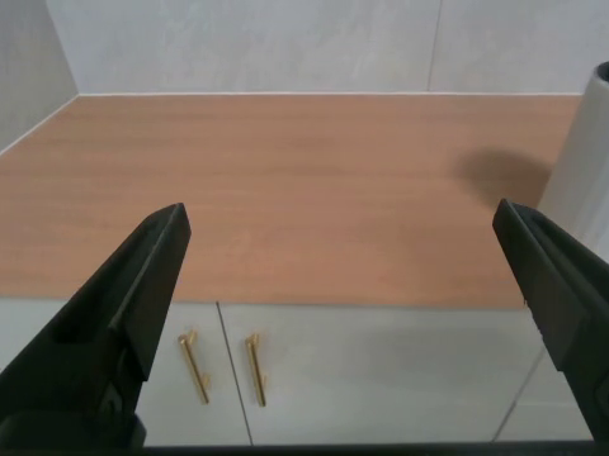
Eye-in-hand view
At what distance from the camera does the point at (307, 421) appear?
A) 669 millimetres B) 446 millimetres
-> A
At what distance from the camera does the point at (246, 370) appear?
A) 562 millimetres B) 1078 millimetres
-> A
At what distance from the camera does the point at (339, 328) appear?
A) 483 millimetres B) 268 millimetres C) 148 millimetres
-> A
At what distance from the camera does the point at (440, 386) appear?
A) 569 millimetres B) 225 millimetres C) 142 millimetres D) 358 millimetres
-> A
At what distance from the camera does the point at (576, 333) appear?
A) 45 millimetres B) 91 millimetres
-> B
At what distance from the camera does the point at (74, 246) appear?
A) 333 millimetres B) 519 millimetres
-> B
